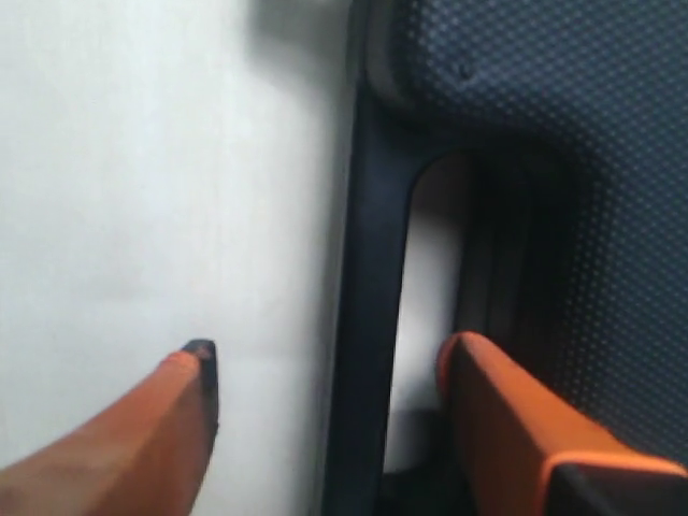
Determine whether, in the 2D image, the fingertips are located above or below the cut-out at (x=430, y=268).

The fingertips appear below the cut-out at (x=430, y=268) in the 2D image.

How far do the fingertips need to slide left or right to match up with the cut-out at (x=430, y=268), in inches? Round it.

The sideways correction needed to align the end effector with the cut-out at (x=430, y=268) is 1 inch to the right.

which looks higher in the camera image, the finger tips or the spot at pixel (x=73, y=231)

The spot at pixel (x=73, y=231) is higher in the camera image.

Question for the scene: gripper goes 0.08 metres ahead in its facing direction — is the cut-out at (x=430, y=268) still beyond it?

No

